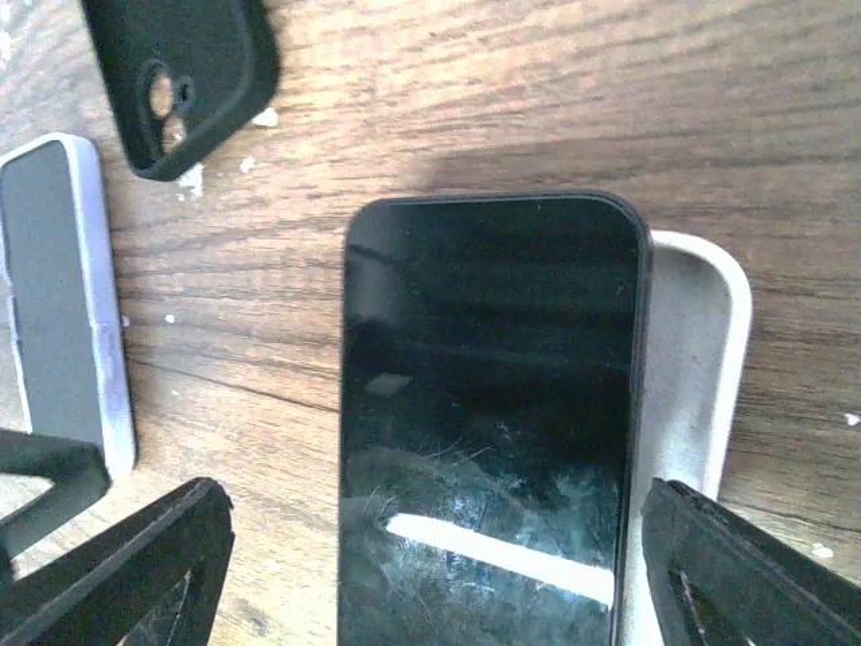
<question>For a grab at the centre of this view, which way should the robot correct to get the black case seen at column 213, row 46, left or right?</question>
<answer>Left.</answer>
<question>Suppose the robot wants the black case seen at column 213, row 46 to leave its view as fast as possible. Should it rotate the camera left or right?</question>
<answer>Right.</answer>
